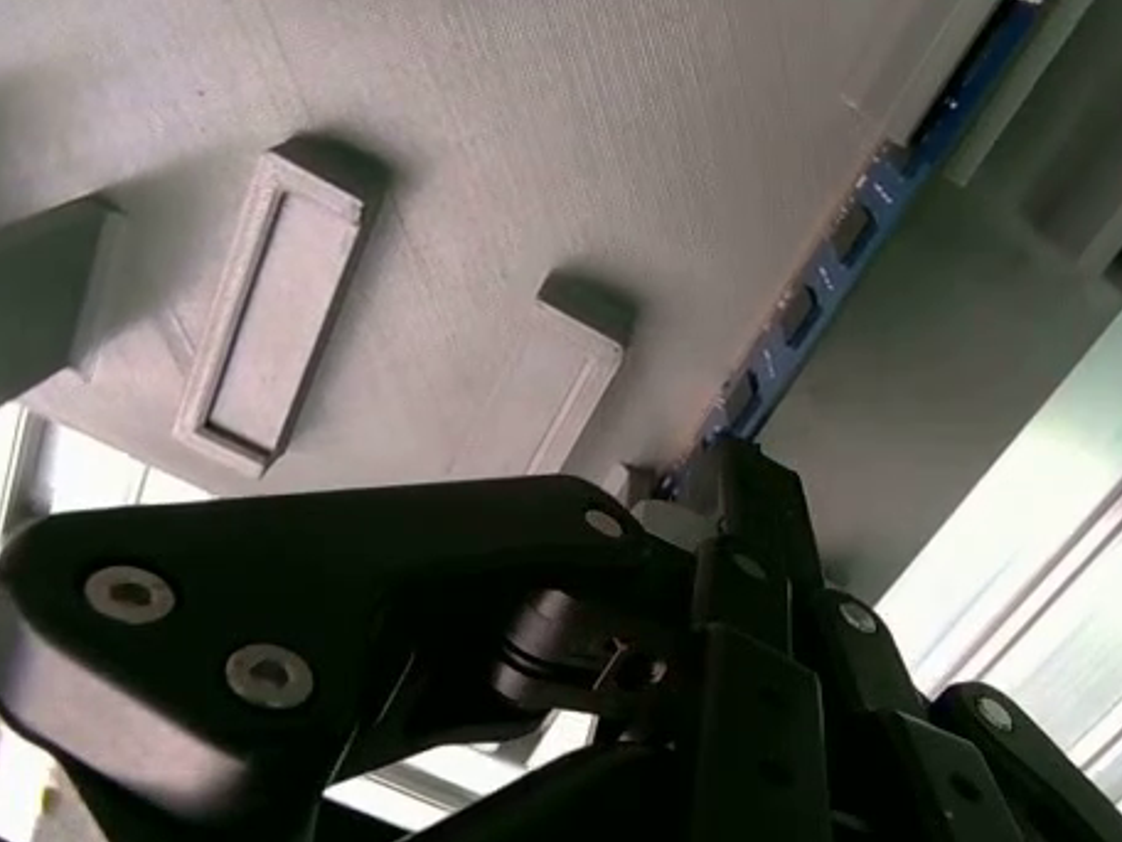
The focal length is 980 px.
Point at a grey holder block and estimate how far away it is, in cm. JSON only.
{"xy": [316, 193], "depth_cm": 15.3}
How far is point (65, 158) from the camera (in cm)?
16.3
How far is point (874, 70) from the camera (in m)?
0.150
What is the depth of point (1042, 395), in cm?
17.8
